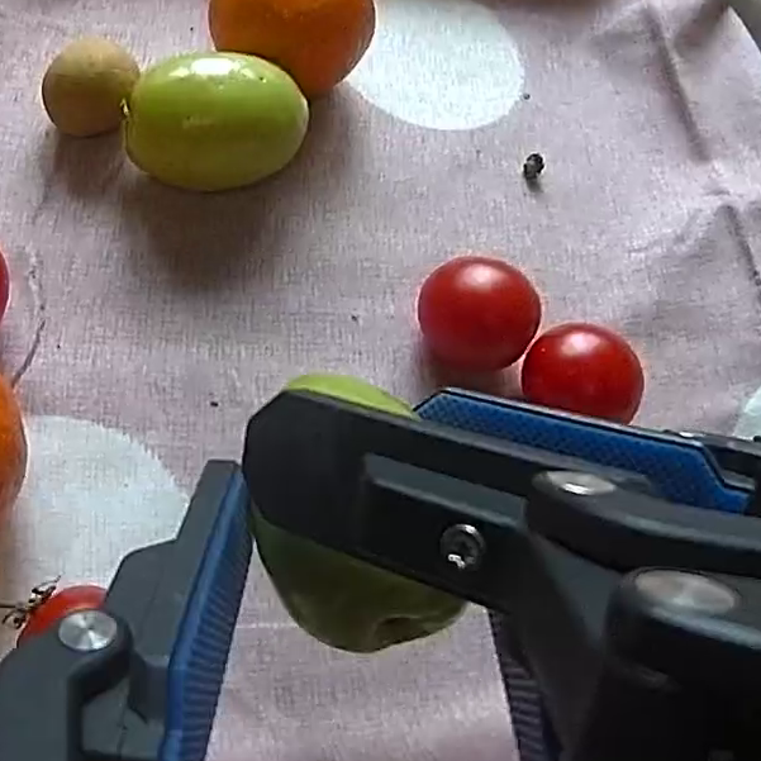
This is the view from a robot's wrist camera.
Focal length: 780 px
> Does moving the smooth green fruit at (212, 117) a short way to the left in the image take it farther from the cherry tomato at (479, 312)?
yes
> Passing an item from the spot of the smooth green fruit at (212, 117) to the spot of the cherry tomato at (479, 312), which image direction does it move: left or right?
right
